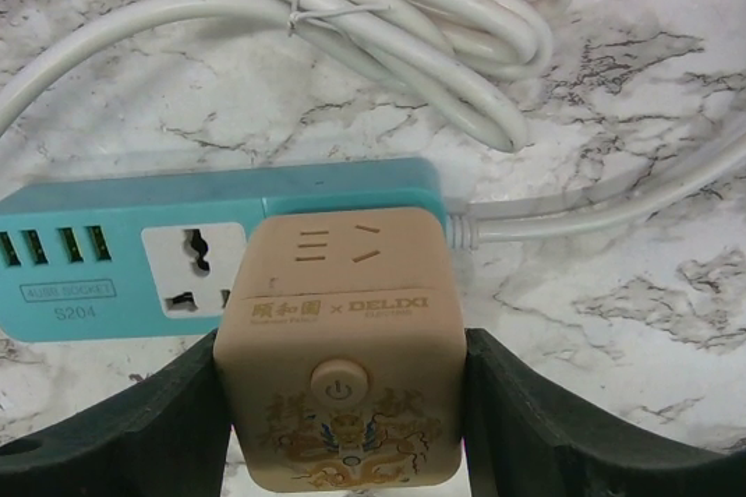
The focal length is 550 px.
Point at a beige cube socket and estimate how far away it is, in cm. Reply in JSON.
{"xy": [340, 344], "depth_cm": 11.6}
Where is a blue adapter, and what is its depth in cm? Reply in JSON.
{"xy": [130, 257], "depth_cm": 18.1}
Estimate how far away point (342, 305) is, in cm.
12.3
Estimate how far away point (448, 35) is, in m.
0.16
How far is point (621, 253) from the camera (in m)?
0.21
